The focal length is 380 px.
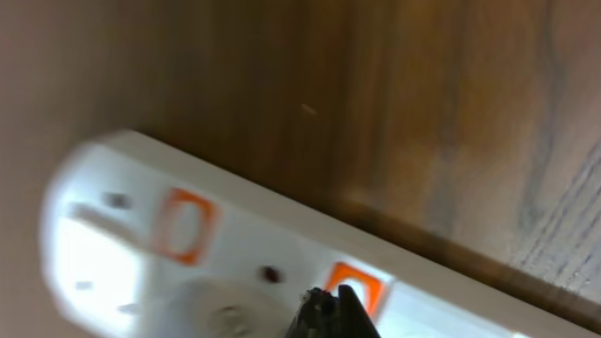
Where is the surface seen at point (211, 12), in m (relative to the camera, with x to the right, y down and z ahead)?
(-0.026, -0.046, 0.113)

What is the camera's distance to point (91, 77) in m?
0.136

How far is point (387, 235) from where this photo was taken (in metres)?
0.116

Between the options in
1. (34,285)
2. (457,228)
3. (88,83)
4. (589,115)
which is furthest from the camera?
(34,285)

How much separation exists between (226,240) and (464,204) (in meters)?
0.069

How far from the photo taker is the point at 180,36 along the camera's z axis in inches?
4.69

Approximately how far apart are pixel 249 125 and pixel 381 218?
5.0 cm

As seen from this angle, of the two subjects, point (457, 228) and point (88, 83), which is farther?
point (88, 83)

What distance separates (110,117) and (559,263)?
5.99 inches

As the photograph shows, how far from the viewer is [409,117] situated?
0.103 meters

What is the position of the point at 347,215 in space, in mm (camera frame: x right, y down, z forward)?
(15, 15, 119)

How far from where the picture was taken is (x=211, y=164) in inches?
5.13

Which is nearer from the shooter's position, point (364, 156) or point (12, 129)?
point (364, 156)

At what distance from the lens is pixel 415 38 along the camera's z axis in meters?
0.096

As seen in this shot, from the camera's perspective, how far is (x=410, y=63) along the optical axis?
99 mm

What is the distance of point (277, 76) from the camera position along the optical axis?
0.112 m

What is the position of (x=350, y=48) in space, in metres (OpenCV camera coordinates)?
(0.014, -0.032, 0.103)

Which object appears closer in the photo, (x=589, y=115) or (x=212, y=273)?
(x=589, y=115)

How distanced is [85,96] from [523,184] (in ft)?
0.478

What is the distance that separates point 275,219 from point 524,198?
0.225ft

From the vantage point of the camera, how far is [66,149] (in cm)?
15.3

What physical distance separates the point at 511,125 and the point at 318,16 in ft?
0.189

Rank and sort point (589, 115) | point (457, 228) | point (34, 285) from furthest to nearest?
point (34, 285) > point (457, 228) > point (589, 115)
